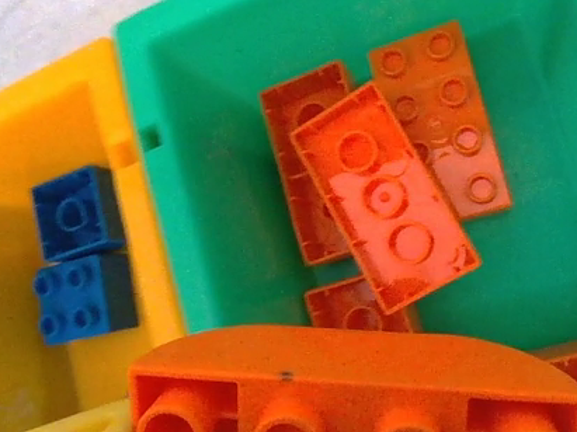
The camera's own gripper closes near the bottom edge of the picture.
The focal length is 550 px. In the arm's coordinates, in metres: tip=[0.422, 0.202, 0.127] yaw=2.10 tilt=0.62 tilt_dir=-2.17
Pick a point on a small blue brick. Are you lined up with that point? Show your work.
Small blue brick: pixel (76, 209)
Going straight down, the gripper lands at: (349, 425)
Error right in the image ~ -0.136 m
Error up in the image ~ 0.051 m
Image right, in the arm's axes = (cos(yaw), sin(yaw)) = (cos(2.10), sin(2.10)) = (-0.505, 0.863)
Image up, in the arm's axes = (-sin(yaw), cos(yaw)) = (-0.863, -0.505)
Move = error right * image right + error up * image up = -0.136 * (-0.505, 0.863) + 0.051 * (-0.863, -0.505) = (0.025, -0.143) m
Target = tip + move = (0.422, 0.202) + (0.025, -0.143) = (0.447, 0.059) m
Distance to move = sqrt(0.025**2 + (-0.143)**2) = 0.145 m
Lined up (within 0.02 m)? 0.145 >= 0.02, so no
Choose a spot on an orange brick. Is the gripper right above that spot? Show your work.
Orange brick: pixel (423, 72)
Going straight down, the gripper lands at: (349, 425)
Error right in the image ~ 0.001 m
Error up in the image ~ 0.090 m
Image right, in the arm's axes = (cos(yaw), sin(yaw)) = (cos(2.10), sin(2.10)) = (-0.505, 0.863)
Image up, in the arm's axes = (-sin(yaw), cos(yaw)) = (-0.863, -0.505)
Move = error right * image right + error up * image up = 0.001 * (-0.505, 0.863) + 0.090 * (-0.863, -0.505) = (-0.078, -0.045) m
Target = tip + move = (0.422, 0.202) + (-0.078, -0.045) = (0.344, 0.157) m
Distance to move = sqrt((-0.078)**2 + (-0.045)**2) = 0.090 m
Lined up (within 0.02 m)? 0.090 >= 0.02, so no
